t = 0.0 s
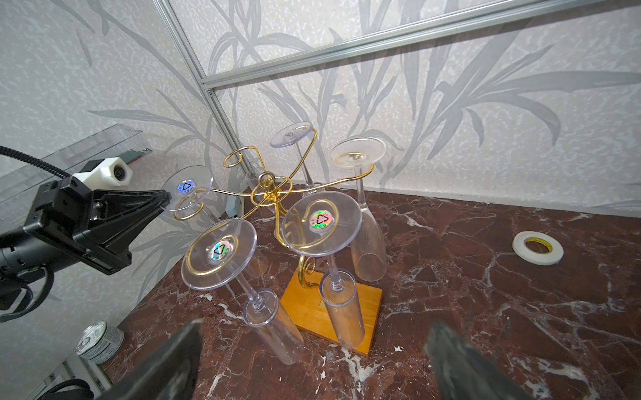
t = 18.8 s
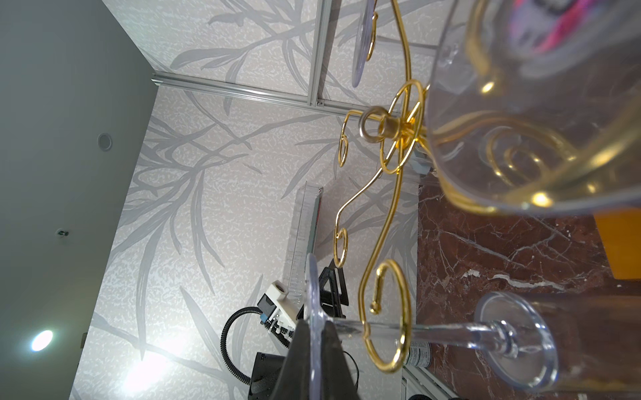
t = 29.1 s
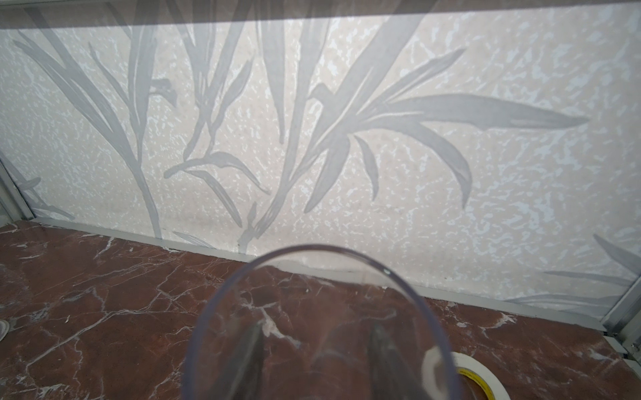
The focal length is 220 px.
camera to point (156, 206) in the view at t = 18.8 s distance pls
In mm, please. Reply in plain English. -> Point (156, 206) in the view at t = 18.8 s appears at a camera distance of 726 mm.
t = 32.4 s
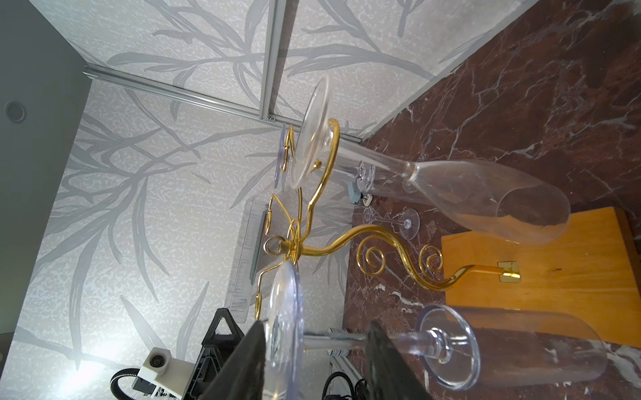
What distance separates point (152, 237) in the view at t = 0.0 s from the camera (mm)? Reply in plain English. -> The camera depth at point (152, 237) in the view at t = 0.0 s is 746 mm.
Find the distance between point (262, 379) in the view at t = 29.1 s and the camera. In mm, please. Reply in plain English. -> Looking through the camera, point (262, 379) in the view at t = 29.1 s is about 255 mm away.
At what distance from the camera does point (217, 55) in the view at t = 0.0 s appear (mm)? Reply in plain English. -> The estimated depth of point (217, 55) in the view at t = 0.0 s from the camera is 728 mm.
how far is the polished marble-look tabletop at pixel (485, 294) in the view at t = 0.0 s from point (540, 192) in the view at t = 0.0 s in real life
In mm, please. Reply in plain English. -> The Euclidean distance from point (540, 192) in the view at t = 0.0 s to the polished marble-look tabletop at pixel (485, 294) in the view at t = 0.0 s measures 307 mm.
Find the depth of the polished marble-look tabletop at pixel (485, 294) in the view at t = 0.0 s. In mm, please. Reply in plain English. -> The estimated depth of the polished marble-look tabletop at pixel (485, 294) in the view at t = 0.0 s from the camera is 428 mm.
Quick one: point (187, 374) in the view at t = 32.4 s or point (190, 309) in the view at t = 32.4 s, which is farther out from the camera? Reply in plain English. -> For point (190, 309) in the view at t = 32.4 s versus point (187, 374) in the view at t = 32.4 s, the deeper object is point (190, 309) in the view at t = 32.4 s.
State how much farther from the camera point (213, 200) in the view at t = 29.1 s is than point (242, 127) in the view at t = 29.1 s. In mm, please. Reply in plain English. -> The depth offset of point (213, 200) in the view at t = 29.1 s relative to point (242, 127) in the view at t = 29.1 s is 73 mm.
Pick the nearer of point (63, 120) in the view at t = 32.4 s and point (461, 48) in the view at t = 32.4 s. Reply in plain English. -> Comparing how far point (63, 120) in the view at t = 32.4 s and point (461, 48) in the view at t = 32.4 s are from the camera, the nearer is point (461, 48) in the view at t = 32.4 s.
